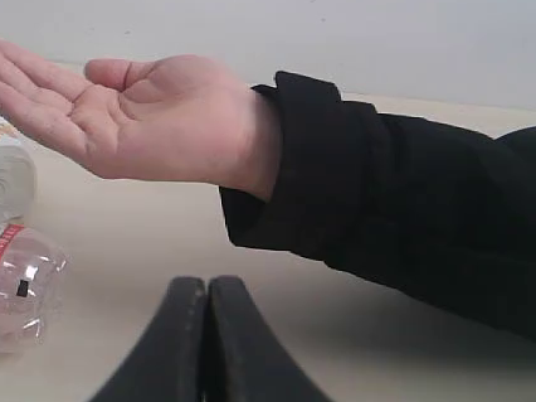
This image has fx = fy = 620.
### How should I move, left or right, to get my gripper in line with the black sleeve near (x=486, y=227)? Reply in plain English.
Aligning the TCP with the black sleeve near (x=486, y=227) requires a shift to the right.

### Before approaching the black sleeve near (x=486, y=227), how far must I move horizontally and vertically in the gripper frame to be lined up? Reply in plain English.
Aligning the claw with the black sleeve near (x=486, y=227) in the gripper's own frame takes 5.1 inches to the right and 2.3 inches down.

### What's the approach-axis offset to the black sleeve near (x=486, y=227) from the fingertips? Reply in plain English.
The remaining forward travel before the fingers are even with the black sleeve near (x=486, y=227) is 5.8 inches.

